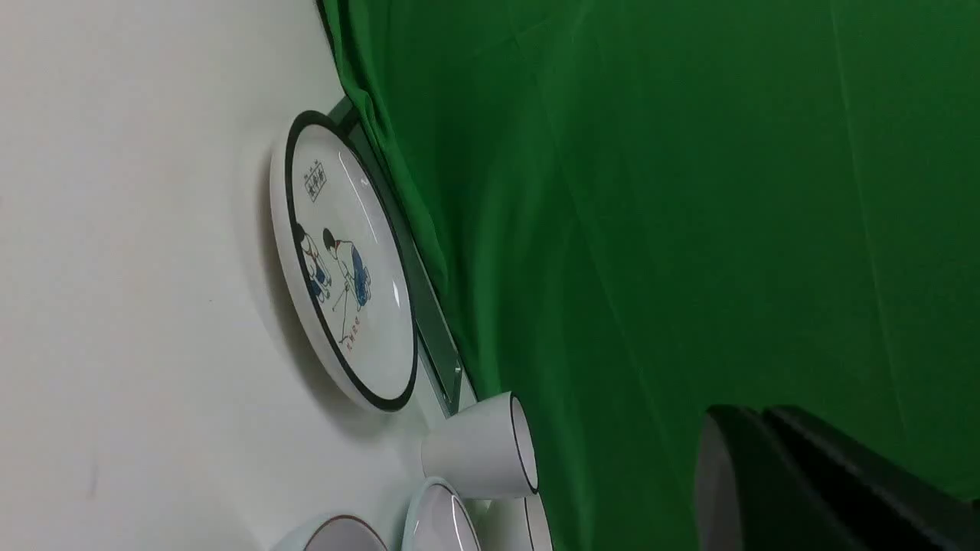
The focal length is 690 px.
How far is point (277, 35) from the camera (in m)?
0.462
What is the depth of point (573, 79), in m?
0.610
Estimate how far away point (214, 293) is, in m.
0.301
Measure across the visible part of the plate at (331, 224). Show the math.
Physical span ~ 17.7 cm
Edge pixels: (297, 116), (388, 411)
Apparent span = sqrt((388 - 297)**2 + (411 - 116)**2) = 309 px
